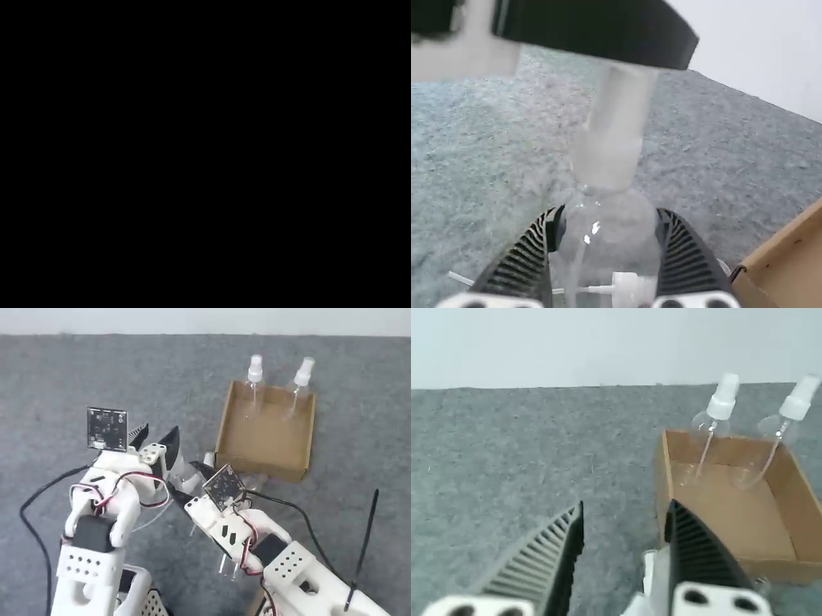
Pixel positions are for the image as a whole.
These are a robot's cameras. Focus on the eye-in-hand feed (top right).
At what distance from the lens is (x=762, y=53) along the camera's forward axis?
1.462ft

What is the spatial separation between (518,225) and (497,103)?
22.2 centimetres

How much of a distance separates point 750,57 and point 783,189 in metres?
0.239

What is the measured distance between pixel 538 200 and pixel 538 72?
0.955ft

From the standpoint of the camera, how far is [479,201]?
28.4cm

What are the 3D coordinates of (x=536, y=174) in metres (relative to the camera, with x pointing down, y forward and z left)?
(0.022, 0.316, 0.093)

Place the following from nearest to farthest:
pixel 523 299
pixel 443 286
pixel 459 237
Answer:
pixel 523 299 < pixel 443 286 < pixel 459 237

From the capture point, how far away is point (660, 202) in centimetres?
29.7

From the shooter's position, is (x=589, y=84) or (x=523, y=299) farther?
(x=589, y=84)

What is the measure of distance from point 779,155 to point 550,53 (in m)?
0.438

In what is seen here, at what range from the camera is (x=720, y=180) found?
326mm

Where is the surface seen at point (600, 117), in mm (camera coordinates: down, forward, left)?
(-13, 101, 8)

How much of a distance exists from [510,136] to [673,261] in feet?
1.045

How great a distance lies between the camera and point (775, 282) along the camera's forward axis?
0.240 metres

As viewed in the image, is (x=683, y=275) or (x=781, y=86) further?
(x=781, y=86)

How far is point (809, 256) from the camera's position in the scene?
0.259 meters

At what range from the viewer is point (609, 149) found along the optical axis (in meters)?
0.103

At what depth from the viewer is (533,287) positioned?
82 millimetres

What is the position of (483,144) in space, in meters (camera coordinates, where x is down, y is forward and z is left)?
(-0.012, 0.349, 0.166)

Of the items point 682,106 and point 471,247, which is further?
point 682,106

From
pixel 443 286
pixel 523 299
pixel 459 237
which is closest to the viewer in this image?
pixel 523 299

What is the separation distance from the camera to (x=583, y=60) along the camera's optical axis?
548 mm

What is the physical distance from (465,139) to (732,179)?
1.046 feet
